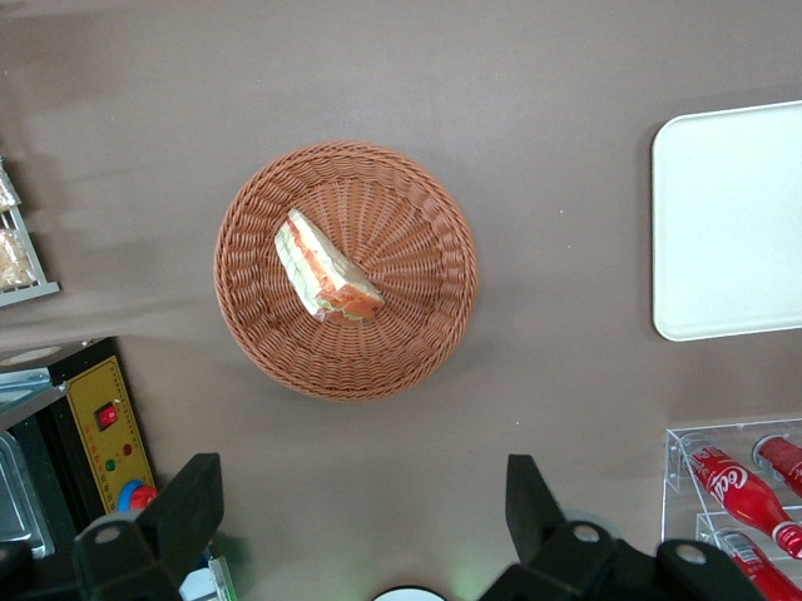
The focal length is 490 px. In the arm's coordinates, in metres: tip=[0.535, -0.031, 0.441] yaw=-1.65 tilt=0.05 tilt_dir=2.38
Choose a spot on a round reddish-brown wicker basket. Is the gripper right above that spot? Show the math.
Round reddish-brown wicker basket: pixel (426, 338)
Where the gripper would land: (402, 279)
Gap right in the image ~ 0.029 m
Gap up in the image ~ -0.069 m
Image right, in the arm's axes = (cos(yaw), sin(yaw)) = (cos(-1.65), sin(-1.65)) = (-0.079, -0.997)
Image up, in the arm's axes = (-sin(yaw), cos(yaw)) = (0.997, -0.079)
Move = gap right * image right + gap up * image up = 0.029 * (-0.079, -0.997) + (-0.069) * (0.997, -0.079) = (-0.071, -0.023) m
Goal = tip + move = (0.535, -0.031) + (-0.071, -0.023) = (0.464, -0.054) m
Distance to move = sqrt((-0.071)**2 + (-0.023)**2) = 0.075 m
Lined up (within 0.02 m)? 0.075 >= 0.02, so no
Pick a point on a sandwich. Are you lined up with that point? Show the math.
Sandwich: pixel (326, 269)
Where the gripper would land: (402, 279)
Gap right in the image ~ -0.072 m
Gap up in the image ~ 0.024 m
Image right, in the arm's axes = (cos(yaw), sin(yaw)) = (cos(-1.65), sin(-1.65)) = (-0.079, -0.997)
Image up, in the arm's axes = (-sin(yaw), cos(yaw)) = (0.997, -0.079)
Move = gap right * image right + gap up * image up = -0.072 * (-0.079, -0.997) + 0.024 * (0.997, -0.079) = (0.030, 0.070) m
Goal = tip + move = (0.535, -0.031) + (0.030, 0.070) = (0.565, 0.039) m
Distance to move = sqrt(0.030**2 + 0.070**2) = 0.076 m
Lined up (within 0.02 m)? 0.076 >= 0.02, so no
